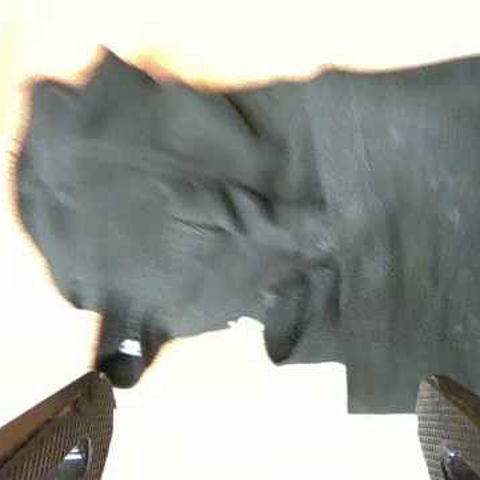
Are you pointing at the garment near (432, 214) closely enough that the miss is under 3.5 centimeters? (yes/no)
no
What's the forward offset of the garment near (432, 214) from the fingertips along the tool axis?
11.5 centimeters
